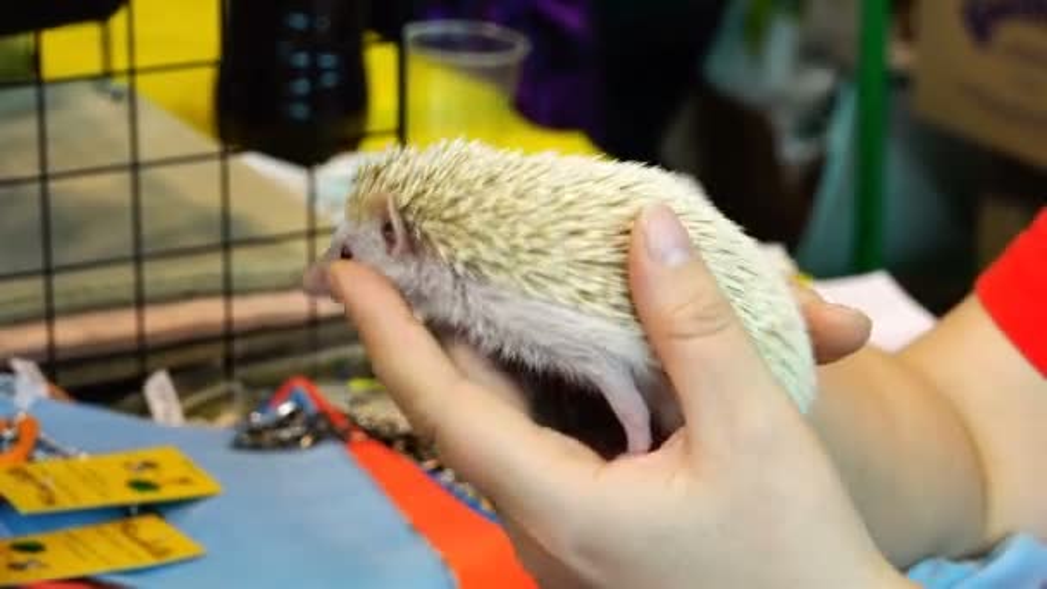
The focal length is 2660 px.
Edge to edge, the hedgehog @ (557, 269) spans 2.8 inches.
The estimated depth of the hedgehog @ (557, 269) from the camera is 31.3 inches.
